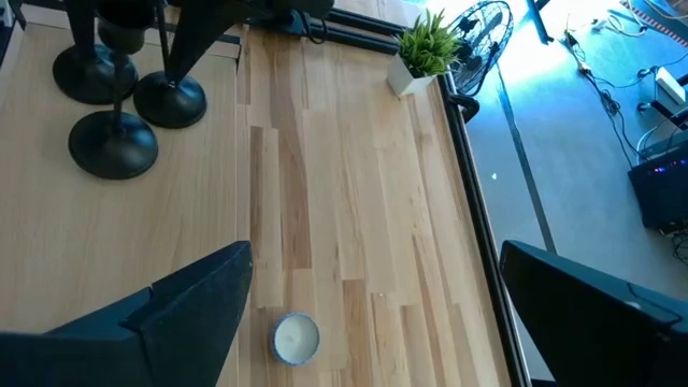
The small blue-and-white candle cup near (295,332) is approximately 2.4 inches in width.
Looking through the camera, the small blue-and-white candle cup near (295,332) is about 17.4 inches away.
